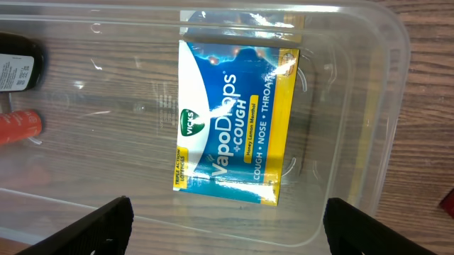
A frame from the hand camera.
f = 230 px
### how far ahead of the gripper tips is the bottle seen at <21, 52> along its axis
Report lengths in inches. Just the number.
5.1

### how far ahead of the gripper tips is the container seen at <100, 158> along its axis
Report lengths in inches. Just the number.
4.9

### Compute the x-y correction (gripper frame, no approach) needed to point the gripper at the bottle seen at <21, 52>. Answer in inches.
6.9 left, 1.9 up

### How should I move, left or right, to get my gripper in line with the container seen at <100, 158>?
left

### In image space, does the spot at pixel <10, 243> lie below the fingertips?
yes

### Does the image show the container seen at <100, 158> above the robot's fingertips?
yes

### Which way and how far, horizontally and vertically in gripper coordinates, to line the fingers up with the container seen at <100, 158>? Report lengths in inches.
5.0 left, 2.1 down

